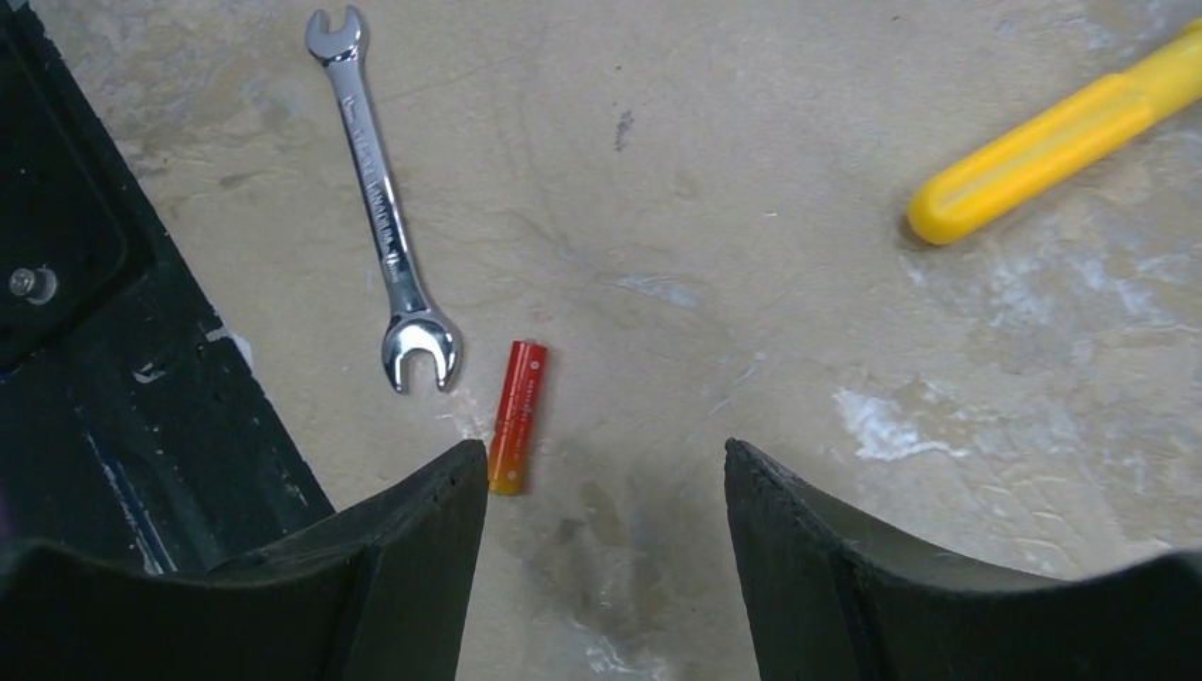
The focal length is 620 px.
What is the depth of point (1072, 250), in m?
0.16
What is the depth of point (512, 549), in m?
0.17
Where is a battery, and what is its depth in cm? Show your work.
Pixel: (528, 353)
Edges: (502, 494), (529, 340)
Span in the image = √((529 − 502)² + (494 − 340)²) = 156 px
Actual span ≈ 4.4 cm
Distance from the camera = focal length × actual span ÷ span in the image = 620 × 4.4 ÷ 156 = 17.5 cm
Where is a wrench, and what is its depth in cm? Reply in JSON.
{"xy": [418, 327], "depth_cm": 18.6}
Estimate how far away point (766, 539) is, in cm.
10.5
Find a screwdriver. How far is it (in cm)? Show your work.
Pixel: (1129, 100)
Edges: (1048, 109), (1082, 167)
Span in the image = √((1082 − 1048)² + (167 − 109)²) = 67 px
Actual span ≈ 1.6 cm
Distance from the camera = focal length × actual span ÷ span in the image = 620 × 1.6 ÷ 67 = 14.8 cm
